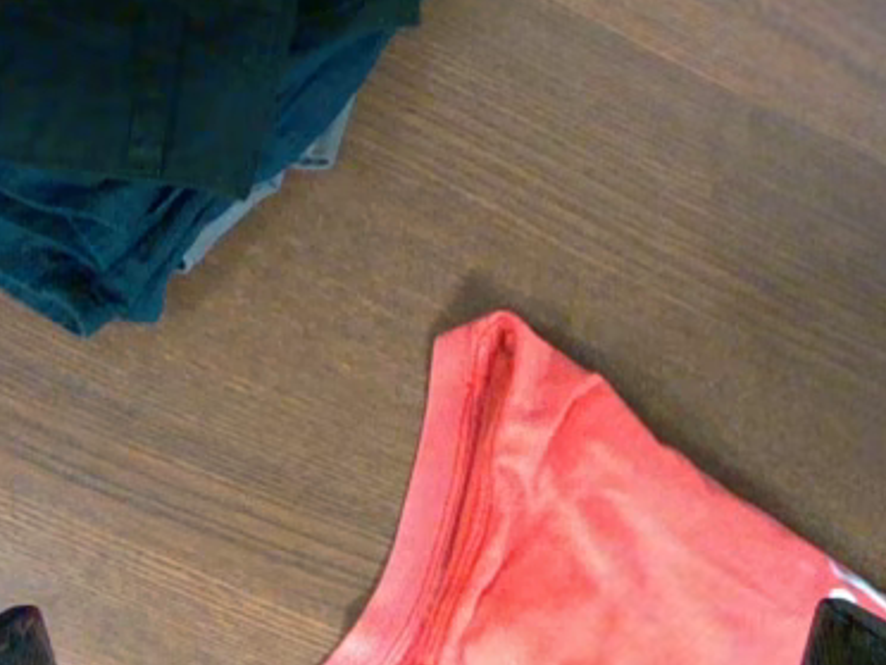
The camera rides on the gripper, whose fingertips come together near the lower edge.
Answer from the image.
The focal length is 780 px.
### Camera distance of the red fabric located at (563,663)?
Around 30.0 cm

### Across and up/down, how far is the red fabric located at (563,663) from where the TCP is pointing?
5.0 cm to the right and 16.1 cm down

